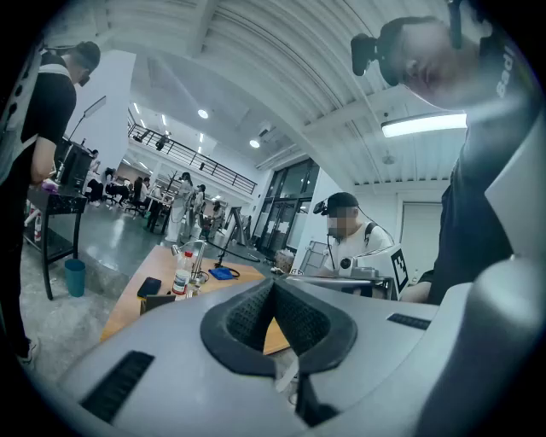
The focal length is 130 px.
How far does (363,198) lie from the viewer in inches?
99.50

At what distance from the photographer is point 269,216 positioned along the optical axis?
5.241 metres

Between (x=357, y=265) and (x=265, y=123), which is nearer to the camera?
(x=357, y=265)

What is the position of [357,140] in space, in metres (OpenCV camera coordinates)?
(1.311, -1.202, 1.636)

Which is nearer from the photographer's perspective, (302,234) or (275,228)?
(302,234)

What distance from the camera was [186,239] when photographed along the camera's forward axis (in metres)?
2.907

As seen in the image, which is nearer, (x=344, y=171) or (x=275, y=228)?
(x=344, y=171)

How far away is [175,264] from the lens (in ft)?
2.413

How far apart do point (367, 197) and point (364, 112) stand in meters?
1.930

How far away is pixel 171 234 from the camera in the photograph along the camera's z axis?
7.554 ft

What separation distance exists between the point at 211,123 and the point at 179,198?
395.3cm

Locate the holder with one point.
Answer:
(156, 301)

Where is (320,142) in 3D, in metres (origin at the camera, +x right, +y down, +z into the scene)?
(0.785, -1.238, 1.911)

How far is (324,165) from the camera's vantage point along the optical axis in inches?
84.87

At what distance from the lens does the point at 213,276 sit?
32.33 inches

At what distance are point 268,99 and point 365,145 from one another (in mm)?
1610

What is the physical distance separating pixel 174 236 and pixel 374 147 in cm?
408.9

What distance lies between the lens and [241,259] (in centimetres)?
338.4
